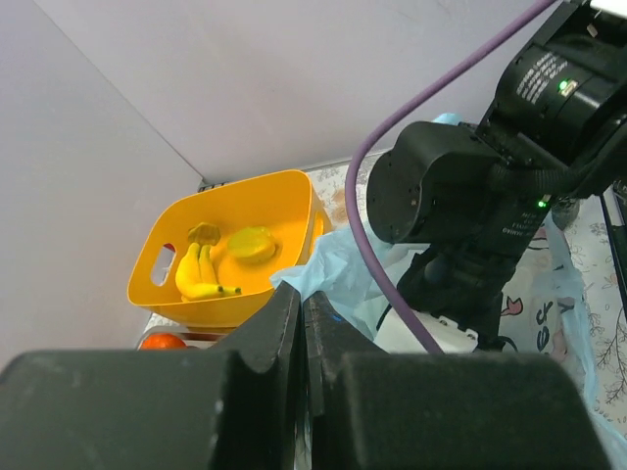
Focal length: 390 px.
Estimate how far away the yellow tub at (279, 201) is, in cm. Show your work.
Real size ≈ 29.4 cm
Opposite edges: (158, 313), (300, 171)
Size in the image = √((300 − 158)² + (313 − 171)²) = 201 px
Depth = focal length × real size / size in the image = 390 × 29.4 / 201 = 57.0 cm
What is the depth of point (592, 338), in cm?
38.0
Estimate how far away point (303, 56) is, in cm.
60.6
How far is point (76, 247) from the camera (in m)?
0.649
